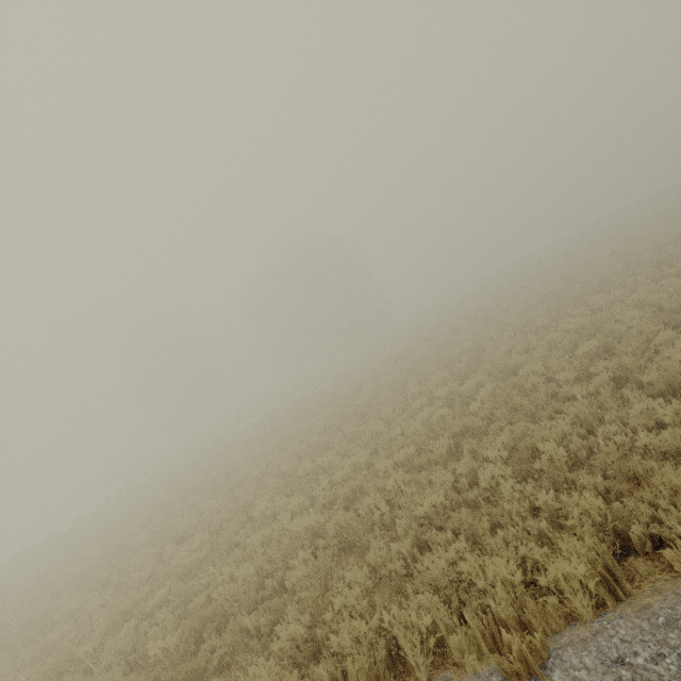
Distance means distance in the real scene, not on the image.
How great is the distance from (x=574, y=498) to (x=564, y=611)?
4.49ft

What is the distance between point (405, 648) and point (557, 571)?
6.07ft

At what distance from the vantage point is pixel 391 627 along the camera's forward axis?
14.4 ft

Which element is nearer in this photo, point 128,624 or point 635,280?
point 128,624

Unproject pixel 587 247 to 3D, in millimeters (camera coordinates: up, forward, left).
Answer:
(7361, 26922, -19560)

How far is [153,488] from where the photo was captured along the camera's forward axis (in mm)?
20734

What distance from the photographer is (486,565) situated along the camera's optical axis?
4254mm

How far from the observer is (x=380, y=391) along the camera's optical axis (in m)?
16.8

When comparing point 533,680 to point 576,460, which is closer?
point 533,680

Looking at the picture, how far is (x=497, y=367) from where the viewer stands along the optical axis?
11172 mm

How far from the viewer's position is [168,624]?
6.60 meters

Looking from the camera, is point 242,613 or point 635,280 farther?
point 635,280

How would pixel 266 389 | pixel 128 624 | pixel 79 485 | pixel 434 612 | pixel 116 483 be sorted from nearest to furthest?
pixel 434 612 → pixel 128 624 → pixel 116 483 → pixel 266 389 → pixel 79 485

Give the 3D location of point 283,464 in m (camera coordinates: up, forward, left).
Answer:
(-4.61, 12.66, 2.12)

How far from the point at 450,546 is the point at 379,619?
1419 millimetres

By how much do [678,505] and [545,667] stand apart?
2.31 metres

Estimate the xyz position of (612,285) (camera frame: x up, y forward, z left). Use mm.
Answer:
(2257, 14023, -11197)

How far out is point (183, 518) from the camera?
13.4 meters

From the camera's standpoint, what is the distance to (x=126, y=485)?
2981 cm

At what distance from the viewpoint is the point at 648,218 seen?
93.9 ft

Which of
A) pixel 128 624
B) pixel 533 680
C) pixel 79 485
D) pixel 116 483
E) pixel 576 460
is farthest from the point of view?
pixel 79 485
